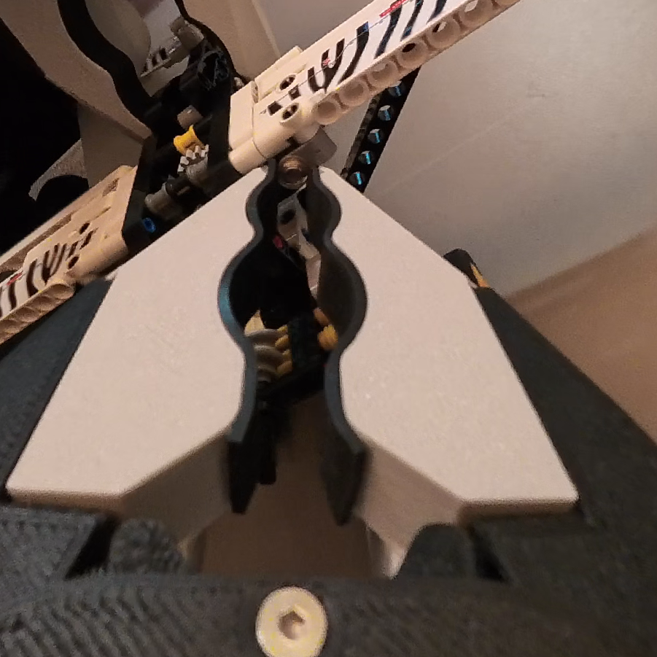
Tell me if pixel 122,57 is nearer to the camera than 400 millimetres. Yes
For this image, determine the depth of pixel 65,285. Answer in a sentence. The scene depth at pixel 65,285 is 166 millimetres.
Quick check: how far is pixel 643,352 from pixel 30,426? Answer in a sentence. The real-world distance between pixel 643,352 and pixel 30,426 is approximately 172 millimetres.
